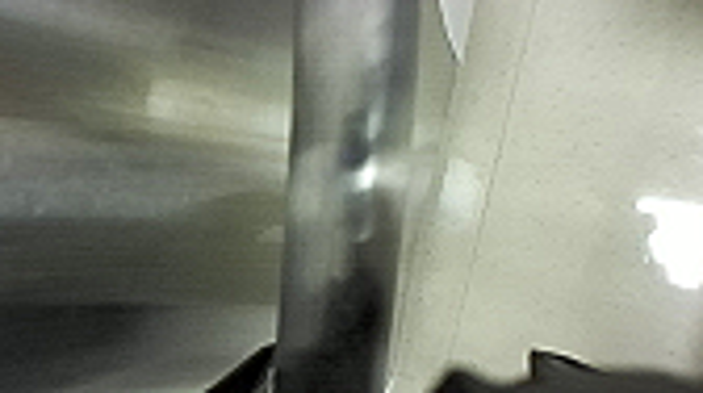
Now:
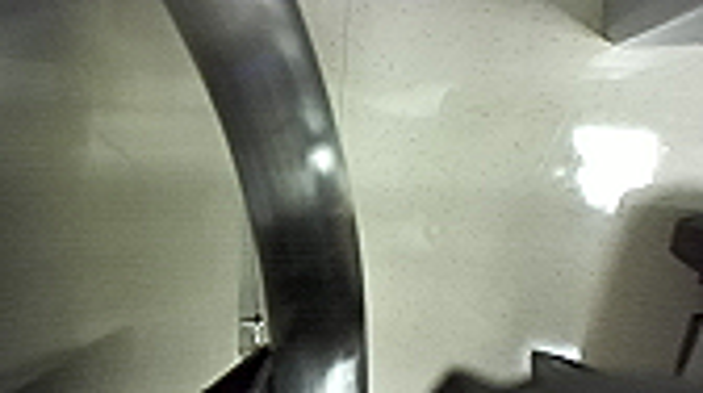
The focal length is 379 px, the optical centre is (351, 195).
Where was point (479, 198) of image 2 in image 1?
[636, 246]
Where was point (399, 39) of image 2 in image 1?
[570, 82]
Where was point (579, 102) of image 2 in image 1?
out of view
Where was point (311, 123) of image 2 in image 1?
moved
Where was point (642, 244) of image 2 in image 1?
out of view
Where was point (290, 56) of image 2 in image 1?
moved
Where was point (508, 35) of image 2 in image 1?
[689, 89]
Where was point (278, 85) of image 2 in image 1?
moved
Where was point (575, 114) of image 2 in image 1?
out of view
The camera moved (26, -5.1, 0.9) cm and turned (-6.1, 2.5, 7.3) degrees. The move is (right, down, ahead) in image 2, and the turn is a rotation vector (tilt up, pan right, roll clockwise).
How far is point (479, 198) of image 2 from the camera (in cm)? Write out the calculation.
In image 1: (636, 246)
Lens distortion: small
With the camera's turn undone = (636, 246) rotated by (6.1, -2.5, -7.3) degrees = (611, 170)
Parallax in x = 611 - 479 = 132 px
Pixels from centre = 611 - 351 = 260 px
Depth = (focal length * move right - pixels from centre * move ahead) / parallax = (379 * 26 - 260 * 0.9) / 132 = (9854 - 234) / 132 = 9620 / 132 = 72.9 cm
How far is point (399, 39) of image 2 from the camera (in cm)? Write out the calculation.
In image 1: (570, 82)
Lens distortion: small
With the camera's turn undone = (570, 82) rotated by (6.1, -2.5, -7.3) degrees = (538, 13)
Parallax in x = 538 - 399 = 139 px
Pixels from centre = 538 - 351 = 187 px
Depth = (focal length * move right - pixels from centre * move ahead) / parallax = (379 * 26 - 187 * 0.9) / 139 = (9854 - 168.3) / 139 = 9685.7 / 139 = 69.7 cm
